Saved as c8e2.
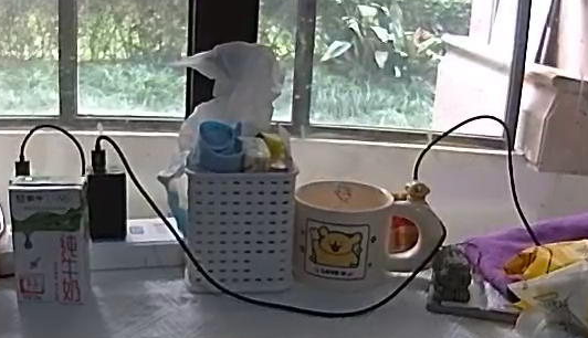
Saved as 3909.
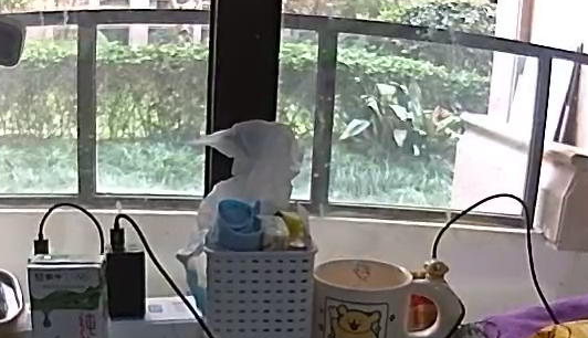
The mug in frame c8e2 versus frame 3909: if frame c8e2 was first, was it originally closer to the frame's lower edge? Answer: no
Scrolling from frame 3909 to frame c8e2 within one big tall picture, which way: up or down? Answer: down
